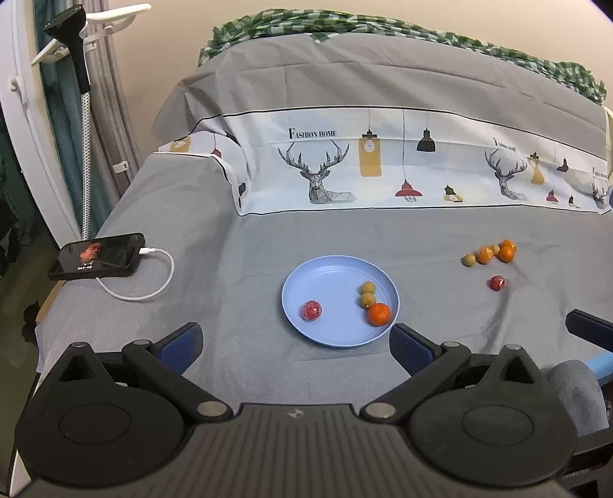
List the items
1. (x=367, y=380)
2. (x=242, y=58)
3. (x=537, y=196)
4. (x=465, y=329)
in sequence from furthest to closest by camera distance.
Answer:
(x=537, y=196) > (x=242, y=58) > (x=465, y=329) > (x=367, y=380)

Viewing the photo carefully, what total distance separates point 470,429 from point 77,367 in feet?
0.378

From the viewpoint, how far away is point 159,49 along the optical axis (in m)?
0.726

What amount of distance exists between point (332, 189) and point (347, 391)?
554mm

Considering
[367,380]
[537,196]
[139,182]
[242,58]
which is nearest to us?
[367,380]

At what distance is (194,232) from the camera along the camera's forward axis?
0.457 m

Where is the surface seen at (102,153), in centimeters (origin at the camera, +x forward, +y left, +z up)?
(74.4, 67.9, 32.7)

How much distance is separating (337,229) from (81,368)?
24.41 inches

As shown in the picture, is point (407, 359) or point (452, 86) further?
point (452, 86)

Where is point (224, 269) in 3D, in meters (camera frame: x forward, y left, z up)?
(0.549, 0.160, -0.039)

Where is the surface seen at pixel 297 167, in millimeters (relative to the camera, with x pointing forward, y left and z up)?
(780, 24, 226)

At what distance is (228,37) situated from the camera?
26.71 inches

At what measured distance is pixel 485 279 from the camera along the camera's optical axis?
52.8 cm

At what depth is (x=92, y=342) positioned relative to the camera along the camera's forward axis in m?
0.250

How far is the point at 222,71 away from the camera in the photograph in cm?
65.3

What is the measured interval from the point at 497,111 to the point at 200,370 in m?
1.012

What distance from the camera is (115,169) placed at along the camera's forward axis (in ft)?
2.442

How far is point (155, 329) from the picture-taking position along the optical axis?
1.029 ft

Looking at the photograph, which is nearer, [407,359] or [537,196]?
[407,359]

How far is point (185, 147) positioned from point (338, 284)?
20.66 inches

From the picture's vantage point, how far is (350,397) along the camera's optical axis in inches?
14.52

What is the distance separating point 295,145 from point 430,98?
0.414 metres

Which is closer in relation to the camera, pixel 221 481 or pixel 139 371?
pixel 221 481
